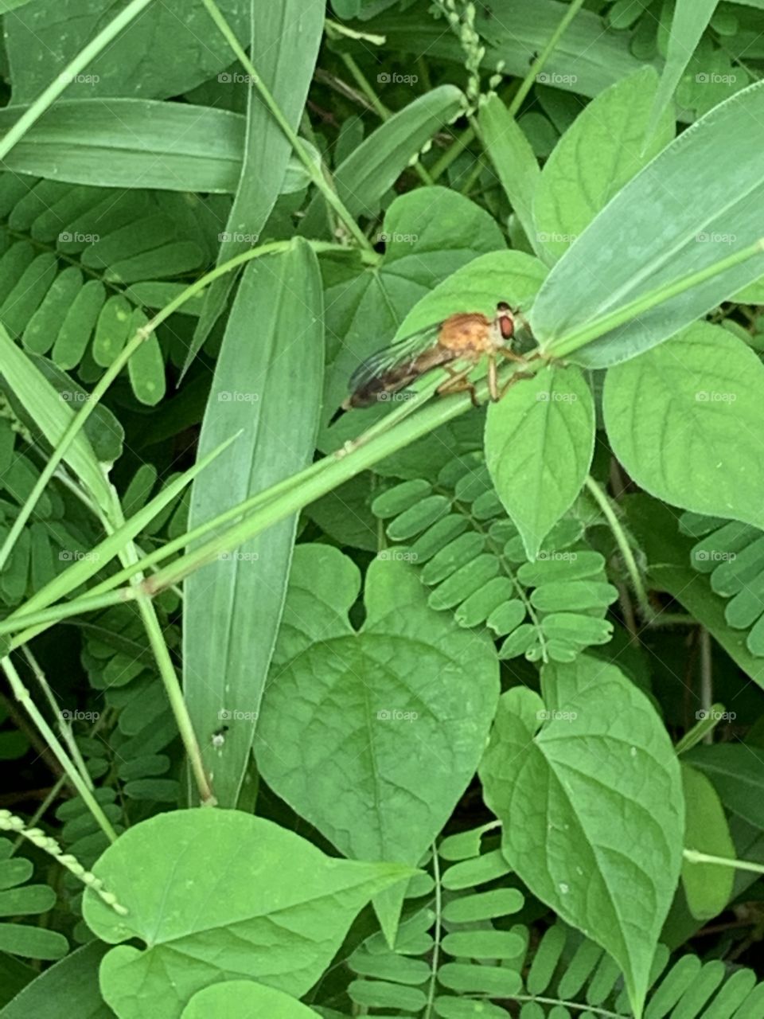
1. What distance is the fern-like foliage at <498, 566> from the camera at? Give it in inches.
The fern-like foliage at <498, 566> is at a depth of 7.8 inches.
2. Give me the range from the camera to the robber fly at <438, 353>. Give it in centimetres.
The range from the camera to the robber fly at <438, 353> is 17.4 centimetres.
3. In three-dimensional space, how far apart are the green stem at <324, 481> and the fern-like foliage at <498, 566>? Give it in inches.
The actual distance between the green stem at <324, 481> and the fern-like foliage at <498, 566> is close to 1.3 inches.
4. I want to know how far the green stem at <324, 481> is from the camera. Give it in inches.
The distance between the lens and the green stem at <324, 481> is 6.8 inches.
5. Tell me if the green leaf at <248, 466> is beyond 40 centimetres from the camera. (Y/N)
N
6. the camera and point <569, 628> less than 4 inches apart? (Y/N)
N
